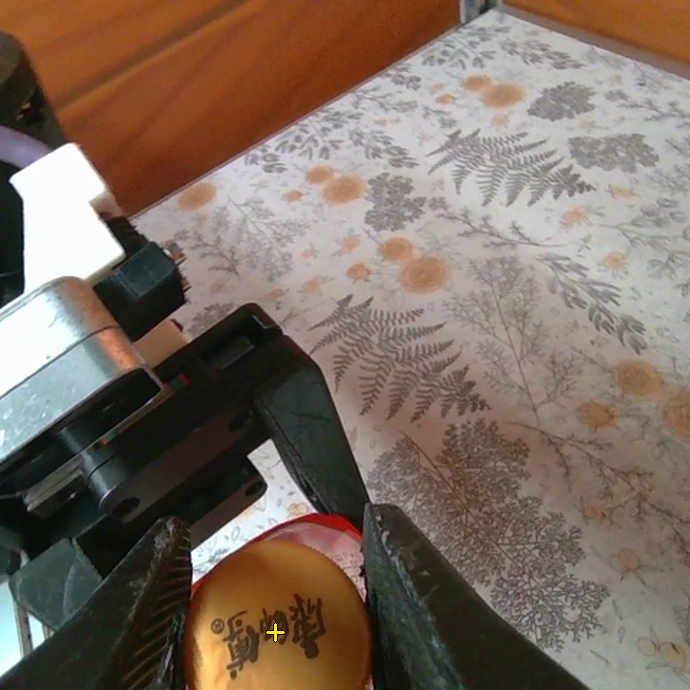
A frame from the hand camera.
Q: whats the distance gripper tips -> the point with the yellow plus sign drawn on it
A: Something like 0.7 inches.
